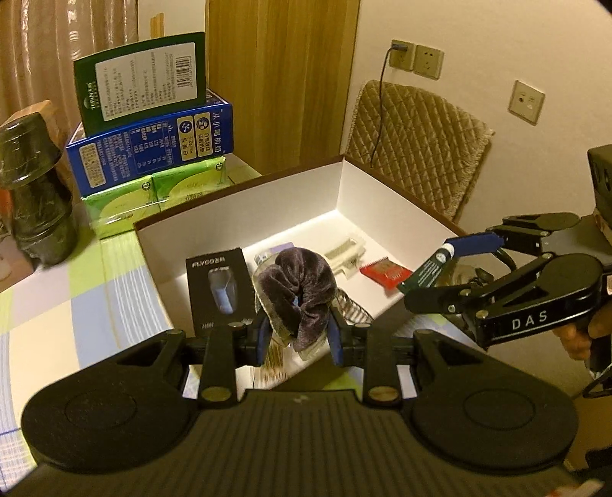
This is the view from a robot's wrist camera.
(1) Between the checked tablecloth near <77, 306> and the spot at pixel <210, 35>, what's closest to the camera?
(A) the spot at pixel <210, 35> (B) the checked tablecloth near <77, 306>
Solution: B
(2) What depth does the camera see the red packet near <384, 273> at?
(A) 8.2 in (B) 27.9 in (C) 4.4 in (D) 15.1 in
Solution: D
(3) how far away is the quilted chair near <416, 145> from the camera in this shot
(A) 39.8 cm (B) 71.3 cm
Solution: B
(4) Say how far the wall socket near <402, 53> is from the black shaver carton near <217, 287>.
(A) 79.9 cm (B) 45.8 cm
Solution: A
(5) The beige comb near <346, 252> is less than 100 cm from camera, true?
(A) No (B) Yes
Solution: B
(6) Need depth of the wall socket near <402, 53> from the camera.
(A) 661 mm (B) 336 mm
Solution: A
